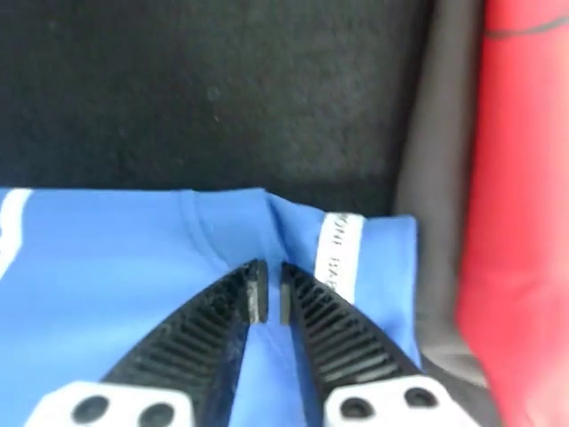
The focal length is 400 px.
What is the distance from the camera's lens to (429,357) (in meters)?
0.126

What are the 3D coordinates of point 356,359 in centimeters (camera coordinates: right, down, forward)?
(1.4, 3.2, 8.8)

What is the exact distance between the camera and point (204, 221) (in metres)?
0.128

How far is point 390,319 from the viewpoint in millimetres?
129

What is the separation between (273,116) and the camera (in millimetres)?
124

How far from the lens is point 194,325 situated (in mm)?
98

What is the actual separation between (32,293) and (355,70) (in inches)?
4.90

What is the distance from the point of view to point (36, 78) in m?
0.121

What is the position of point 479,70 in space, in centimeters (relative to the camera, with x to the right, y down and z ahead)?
(4.7, -3.6, 10.1)

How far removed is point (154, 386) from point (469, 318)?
77 millimetres

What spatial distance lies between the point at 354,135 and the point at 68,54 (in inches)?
3.50

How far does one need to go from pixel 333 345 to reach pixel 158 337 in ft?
0.132

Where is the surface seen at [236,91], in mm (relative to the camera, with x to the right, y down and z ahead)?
(-17, -37, 122)

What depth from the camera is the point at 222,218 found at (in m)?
0.128

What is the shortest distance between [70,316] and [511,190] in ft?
0.445

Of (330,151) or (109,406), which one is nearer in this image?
(109,406)

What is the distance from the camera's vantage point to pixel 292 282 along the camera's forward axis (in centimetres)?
12.0

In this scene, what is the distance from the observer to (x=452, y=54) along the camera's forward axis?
0.346 feet

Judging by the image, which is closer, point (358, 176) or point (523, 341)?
point (523, 341)

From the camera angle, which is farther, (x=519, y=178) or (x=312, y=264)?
(x=312, y=264)

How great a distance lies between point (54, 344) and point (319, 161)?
107 mm
